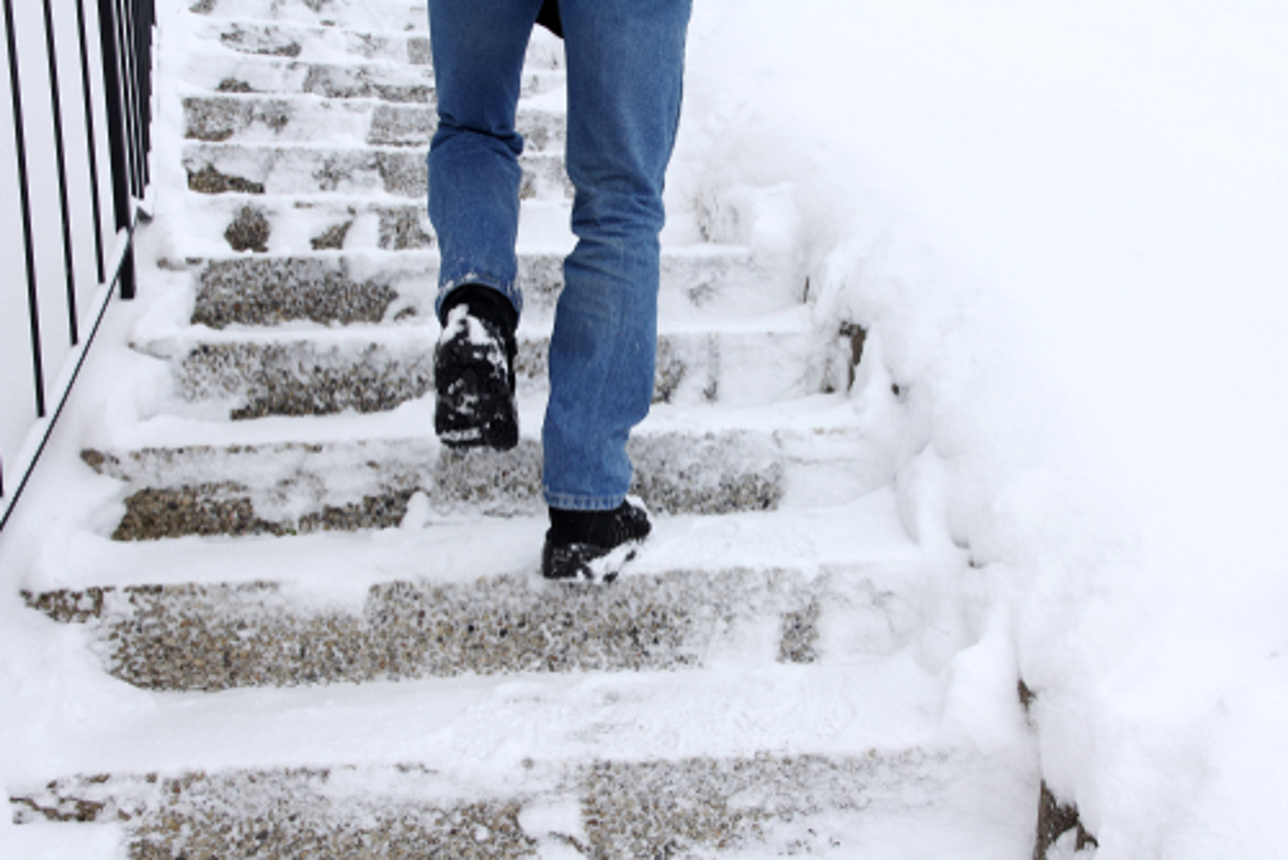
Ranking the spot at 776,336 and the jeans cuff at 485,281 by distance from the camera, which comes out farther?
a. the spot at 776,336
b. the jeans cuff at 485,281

a

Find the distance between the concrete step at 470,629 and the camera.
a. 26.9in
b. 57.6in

b

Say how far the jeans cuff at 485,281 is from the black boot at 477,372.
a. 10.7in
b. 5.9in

b

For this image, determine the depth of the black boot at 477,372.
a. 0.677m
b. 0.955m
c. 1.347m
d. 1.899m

c

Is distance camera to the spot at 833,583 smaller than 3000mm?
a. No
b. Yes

b

